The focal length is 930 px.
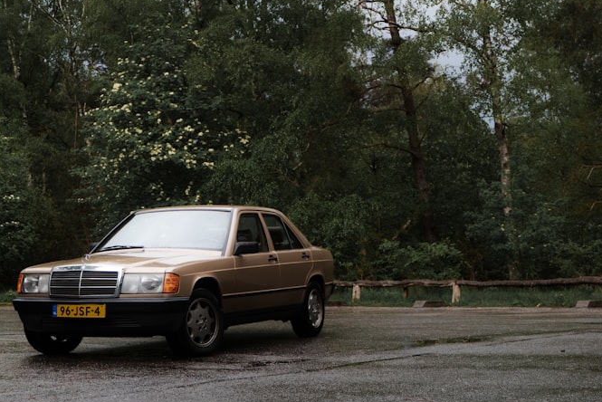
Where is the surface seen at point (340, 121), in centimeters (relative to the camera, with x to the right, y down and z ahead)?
(140, -278, 3250)

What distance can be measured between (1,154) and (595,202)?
2291 cm

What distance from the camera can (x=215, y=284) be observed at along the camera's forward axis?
10.3 m

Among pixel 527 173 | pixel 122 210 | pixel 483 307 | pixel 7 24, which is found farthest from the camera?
pixel 7 24

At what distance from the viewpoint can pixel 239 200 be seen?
32648 millimetres

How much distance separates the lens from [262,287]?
11108mm

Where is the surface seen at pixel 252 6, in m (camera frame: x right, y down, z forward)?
(-1.88, -7.45, 35.44)

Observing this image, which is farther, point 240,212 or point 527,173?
point 527,173

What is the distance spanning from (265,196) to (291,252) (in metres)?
19.5

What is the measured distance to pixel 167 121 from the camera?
112 feet

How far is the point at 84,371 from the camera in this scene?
8653mm

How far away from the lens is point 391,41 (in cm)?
3121

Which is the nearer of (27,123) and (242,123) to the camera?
(242,123)

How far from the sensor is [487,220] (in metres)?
29.1

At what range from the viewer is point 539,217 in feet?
91.0

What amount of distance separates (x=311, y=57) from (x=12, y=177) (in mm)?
13212

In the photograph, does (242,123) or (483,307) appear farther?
(242,123)

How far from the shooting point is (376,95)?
109 ft

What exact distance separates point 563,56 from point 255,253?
23.5 m

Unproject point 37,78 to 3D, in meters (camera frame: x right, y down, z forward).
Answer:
(-13.62, -6.35, 47.92)

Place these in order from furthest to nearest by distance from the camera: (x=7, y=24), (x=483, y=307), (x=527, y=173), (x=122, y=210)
1. (x=7, y=24)
2. (x=122, y=210)
3. (x=527, y=173)
4. (x=483, y=307)

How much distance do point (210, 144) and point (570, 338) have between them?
24.3 metres

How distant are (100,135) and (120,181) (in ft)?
5.96
